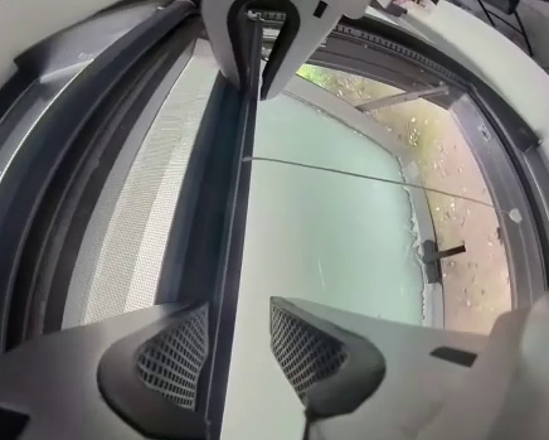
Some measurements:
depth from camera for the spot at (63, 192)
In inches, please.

roughly 3.5 inches

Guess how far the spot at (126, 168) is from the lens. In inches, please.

roughly 7.7 inches

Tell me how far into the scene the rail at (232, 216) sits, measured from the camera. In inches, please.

roughly 5.0 inches

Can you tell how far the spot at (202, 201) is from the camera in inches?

roughly 4.8 inches

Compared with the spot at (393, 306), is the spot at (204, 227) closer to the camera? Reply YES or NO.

YES

